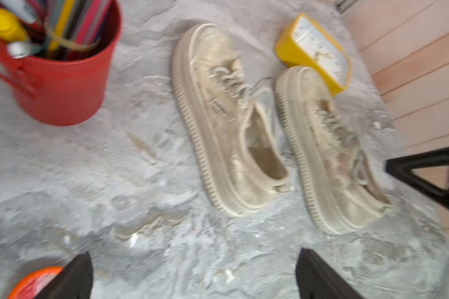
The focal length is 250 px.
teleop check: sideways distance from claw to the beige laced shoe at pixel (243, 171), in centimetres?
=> 5.2 cm to the right
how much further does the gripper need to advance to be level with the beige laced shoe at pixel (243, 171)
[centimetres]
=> 14.7 cm
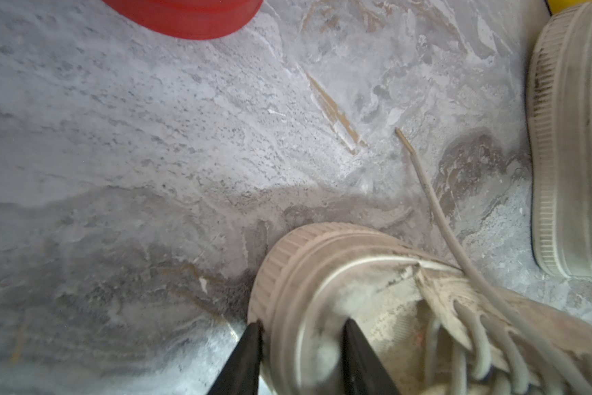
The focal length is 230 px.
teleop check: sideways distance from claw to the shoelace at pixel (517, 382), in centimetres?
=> 8.5 cm to the right
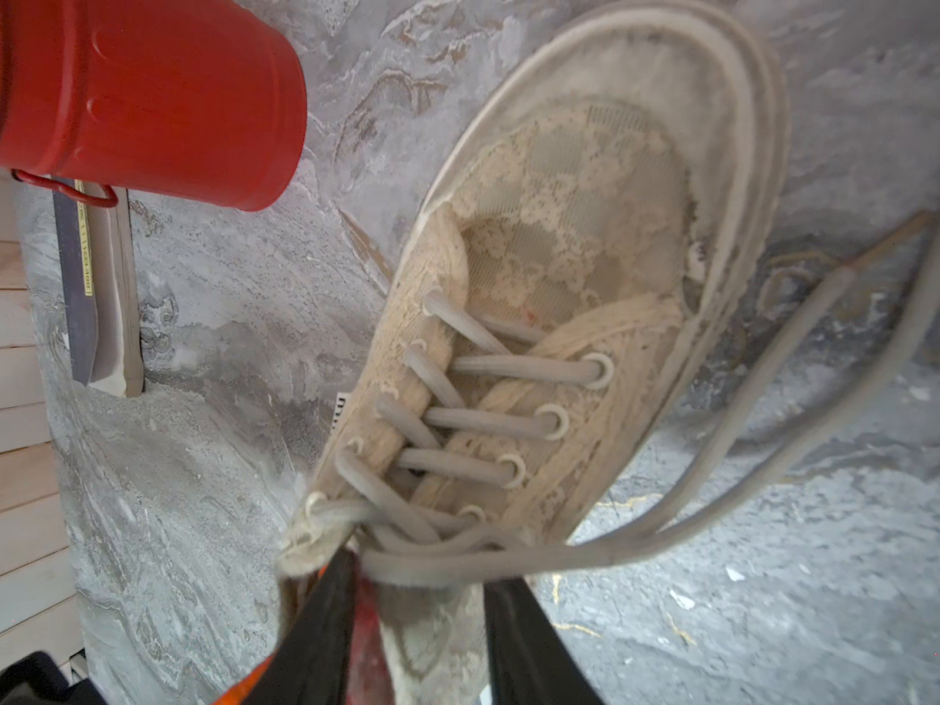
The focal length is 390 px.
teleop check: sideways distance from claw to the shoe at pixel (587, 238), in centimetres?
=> 4.9 cm to the right
